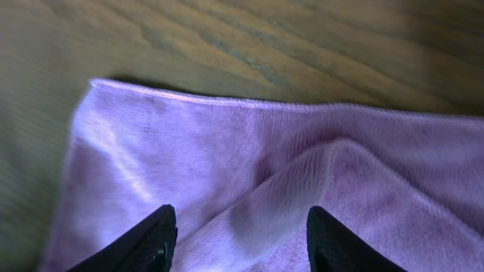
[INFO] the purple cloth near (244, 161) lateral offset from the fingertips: Right 0.003 metres.
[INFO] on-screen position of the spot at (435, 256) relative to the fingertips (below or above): Below.
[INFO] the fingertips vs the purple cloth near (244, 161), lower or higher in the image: Lower.
